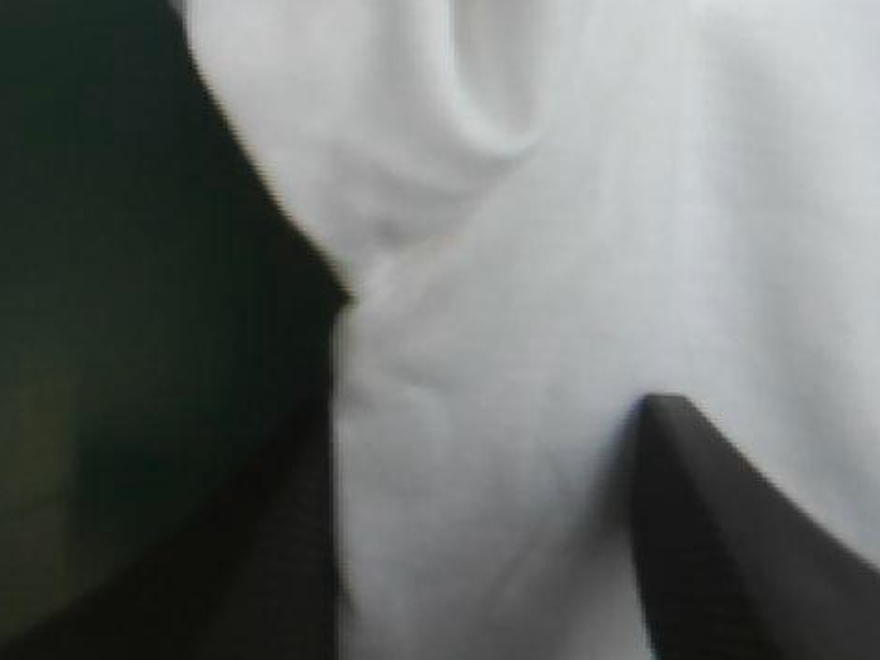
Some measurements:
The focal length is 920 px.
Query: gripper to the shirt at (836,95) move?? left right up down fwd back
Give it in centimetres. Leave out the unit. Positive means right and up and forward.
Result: 4.7, 4.2, 2.6
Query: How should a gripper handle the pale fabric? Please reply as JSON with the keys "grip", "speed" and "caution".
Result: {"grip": "pinch a fold gently", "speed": "slow", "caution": "avoid snagging or stretching the cloth"}
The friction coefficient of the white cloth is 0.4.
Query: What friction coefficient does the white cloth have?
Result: It is 0.4.
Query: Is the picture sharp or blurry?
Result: It is quite blurry, with soft edges and little fine detail.
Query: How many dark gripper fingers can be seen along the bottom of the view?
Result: Two
